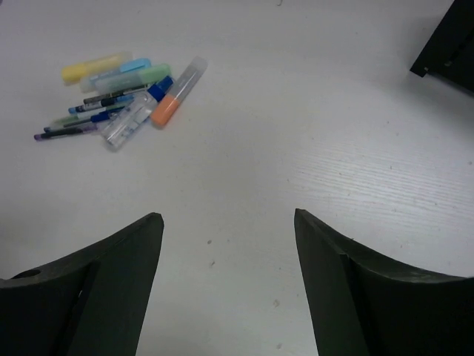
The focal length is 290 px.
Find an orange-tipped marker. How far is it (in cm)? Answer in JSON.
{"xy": [160, 116], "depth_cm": 41.1}
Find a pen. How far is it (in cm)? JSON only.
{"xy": [69, 131], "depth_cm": 44.5}
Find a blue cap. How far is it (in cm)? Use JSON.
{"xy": [158, 89], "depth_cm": 41.3}
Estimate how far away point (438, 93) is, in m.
0.36
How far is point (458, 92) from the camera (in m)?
0.36
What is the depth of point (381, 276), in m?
0.07
